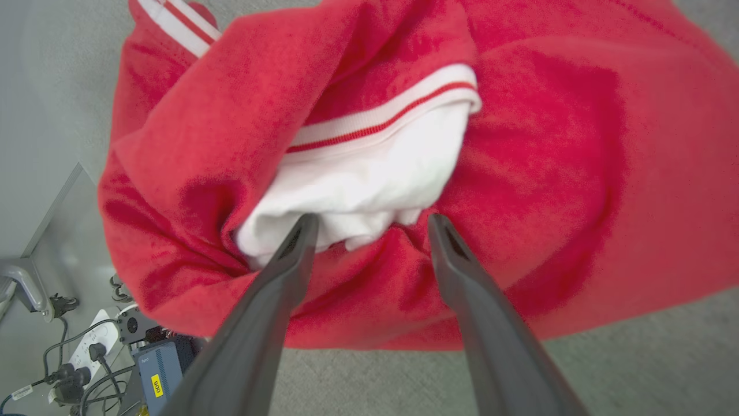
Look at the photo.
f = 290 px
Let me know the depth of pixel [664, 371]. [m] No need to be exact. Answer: 0.10 m from the camera.
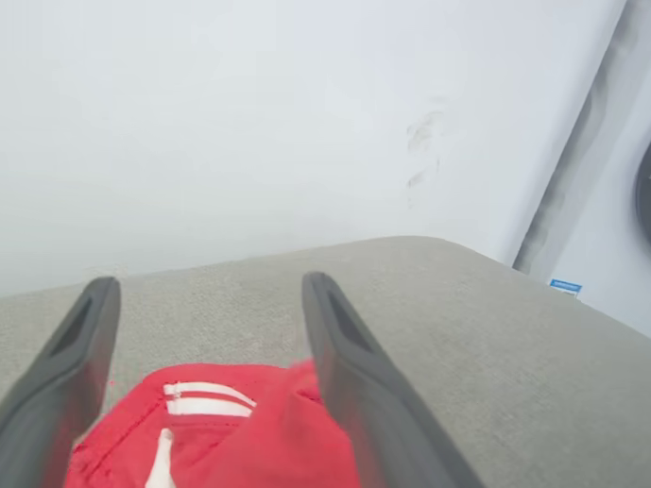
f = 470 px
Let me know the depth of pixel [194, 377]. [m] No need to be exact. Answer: 0.28 m from the camera.
